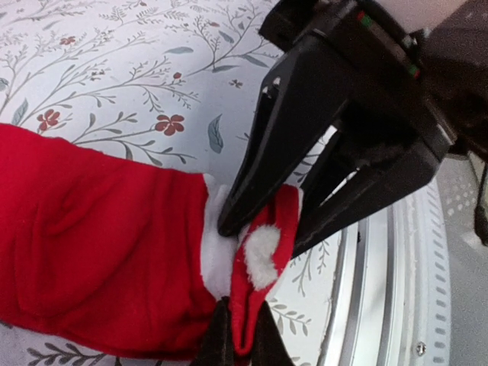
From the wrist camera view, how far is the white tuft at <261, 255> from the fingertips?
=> 29 mm
